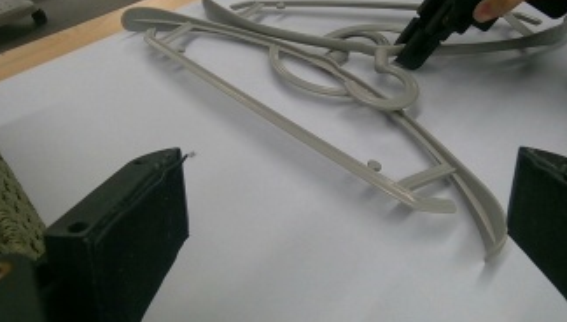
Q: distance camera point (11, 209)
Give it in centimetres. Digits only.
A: 21.6
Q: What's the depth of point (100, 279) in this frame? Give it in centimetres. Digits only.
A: 6.5
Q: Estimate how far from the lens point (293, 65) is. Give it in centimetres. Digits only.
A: 37.2
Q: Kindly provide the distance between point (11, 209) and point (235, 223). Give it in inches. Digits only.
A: 4.9
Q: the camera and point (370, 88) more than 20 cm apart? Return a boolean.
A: True
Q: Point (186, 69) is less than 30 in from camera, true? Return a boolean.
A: True
